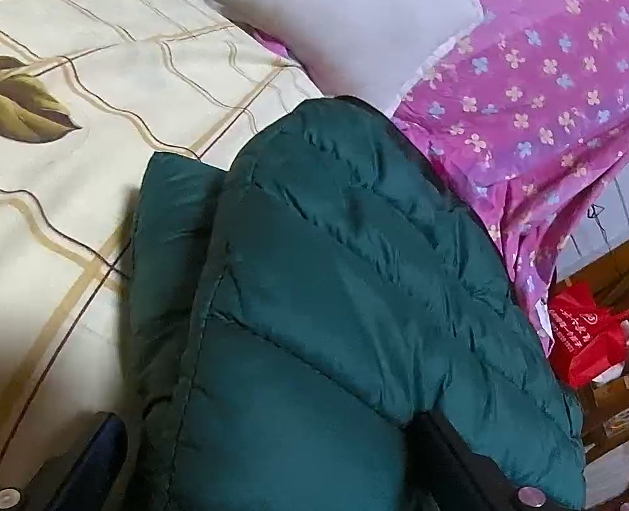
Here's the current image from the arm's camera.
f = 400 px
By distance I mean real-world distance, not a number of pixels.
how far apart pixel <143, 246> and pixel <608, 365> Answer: 58.4in
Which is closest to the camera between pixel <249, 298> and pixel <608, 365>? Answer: pixel <249, 298>
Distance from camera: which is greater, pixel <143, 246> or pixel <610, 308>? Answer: pixel <610, 308>
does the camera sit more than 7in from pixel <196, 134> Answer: yes
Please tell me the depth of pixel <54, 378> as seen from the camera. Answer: 4.1in
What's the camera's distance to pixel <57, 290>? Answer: 4.8in
